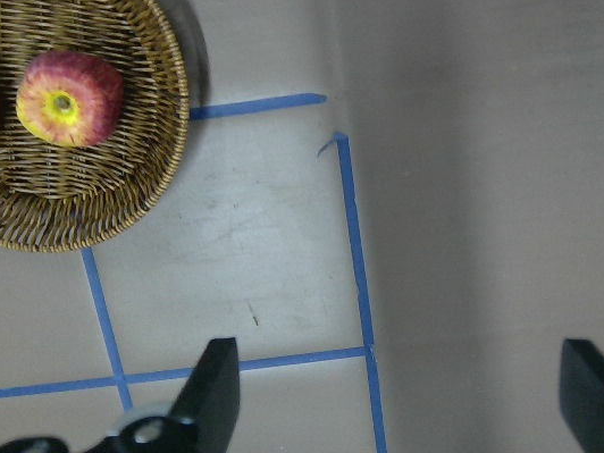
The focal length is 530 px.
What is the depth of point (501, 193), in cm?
45.9
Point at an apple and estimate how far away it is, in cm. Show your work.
Position in the image: (70, 90)
Edge pixels: (58, 145), (81, 52)
Size in pixels = sqrt((81 - 58)^2 + (145 - 52)^2) = 96 px
True size: about 7.0 cm
Depth = focal length * true size / size in pixels = 530 * 7.0 / 96 = 38.6 cm
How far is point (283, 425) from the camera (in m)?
0.515
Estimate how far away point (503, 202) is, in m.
0.461
